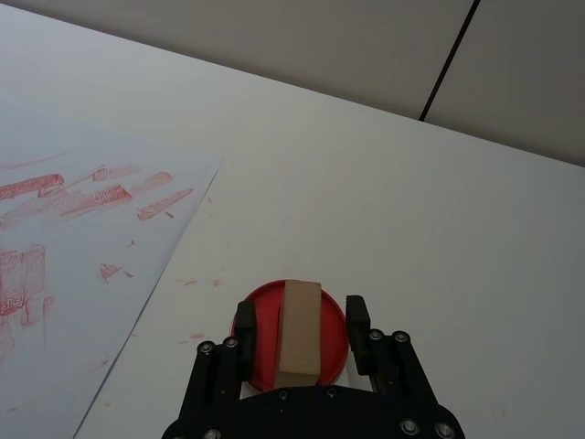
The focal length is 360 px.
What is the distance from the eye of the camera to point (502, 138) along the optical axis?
0.34m

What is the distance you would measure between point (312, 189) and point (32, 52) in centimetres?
29.0

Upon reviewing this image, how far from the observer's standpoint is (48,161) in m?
0.26

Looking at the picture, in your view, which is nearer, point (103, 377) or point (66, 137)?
point (103, 377)

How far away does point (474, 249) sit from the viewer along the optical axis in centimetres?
26.3

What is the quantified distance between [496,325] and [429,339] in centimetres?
5.0

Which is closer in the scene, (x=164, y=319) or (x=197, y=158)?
(x=164, y=319)

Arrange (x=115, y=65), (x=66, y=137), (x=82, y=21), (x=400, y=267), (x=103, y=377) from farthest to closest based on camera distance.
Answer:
(x=82, y=21)
(x=115, y=65)
(x=66, y=137)
(x=400, y=267)
(x=103, y=377)

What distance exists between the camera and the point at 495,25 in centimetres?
27.1

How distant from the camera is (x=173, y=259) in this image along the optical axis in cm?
23.2

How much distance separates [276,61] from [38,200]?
23.9 centimetres

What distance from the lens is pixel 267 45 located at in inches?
13.50

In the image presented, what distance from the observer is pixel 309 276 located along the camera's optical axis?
236 mm

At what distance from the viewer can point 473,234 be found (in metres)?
0.27

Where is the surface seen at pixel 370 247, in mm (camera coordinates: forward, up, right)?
(254, -19, 56)

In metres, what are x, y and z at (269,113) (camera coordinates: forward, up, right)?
(0.317, 0.093, -0.019)

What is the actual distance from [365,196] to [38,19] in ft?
1.21
